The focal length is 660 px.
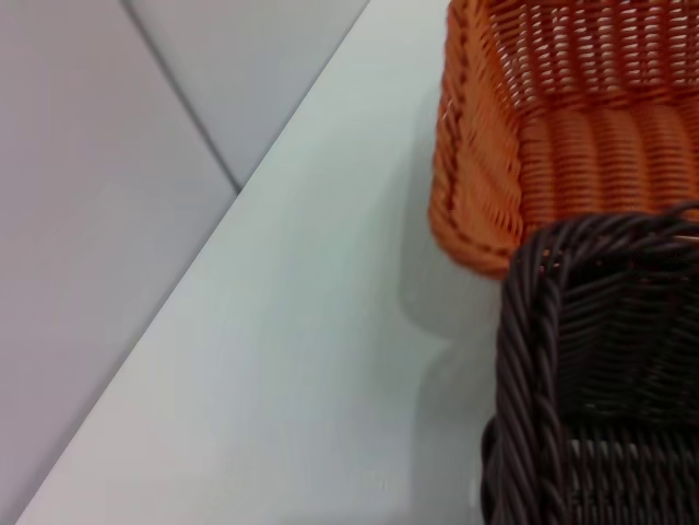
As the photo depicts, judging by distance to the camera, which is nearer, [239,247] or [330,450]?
[330,450]

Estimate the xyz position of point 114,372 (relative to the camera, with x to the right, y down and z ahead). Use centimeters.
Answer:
(-15.6, 7.3, 45.7)

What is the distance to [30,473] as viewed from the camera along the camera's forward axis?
412mm

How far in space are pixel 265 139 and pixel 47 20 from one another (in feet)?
0.751

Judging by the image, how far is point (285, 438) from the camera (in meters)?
0.399

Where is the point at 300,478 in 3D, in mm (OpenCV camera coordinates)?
(-24, 122, 382)

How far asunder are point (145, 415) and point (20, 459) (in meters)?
0.075

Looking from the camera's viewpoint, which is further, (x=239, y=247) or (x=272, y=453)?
(x=239, y=247)

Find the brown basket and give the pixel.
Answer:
(612, 373)

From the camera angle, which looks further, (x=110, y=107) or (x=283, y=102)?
(x=283, y=102)

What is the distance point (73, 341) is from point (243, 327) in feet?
0.344

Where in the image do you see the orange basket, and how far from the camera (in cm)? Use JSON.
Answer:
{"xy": [568, 109], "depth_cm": 49.5}

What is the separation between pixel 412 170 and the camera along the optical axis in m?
0.504

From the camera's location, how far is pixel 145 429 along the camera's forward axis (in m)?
0.417

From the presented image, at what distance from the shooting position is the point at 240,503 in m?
0.380

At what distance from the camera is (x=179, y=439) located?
0.408 metres

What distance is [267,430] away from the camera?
0.404m

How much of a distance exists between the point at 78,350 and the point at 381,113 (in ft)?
0.971

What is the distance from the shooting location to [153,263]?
464 millimetres
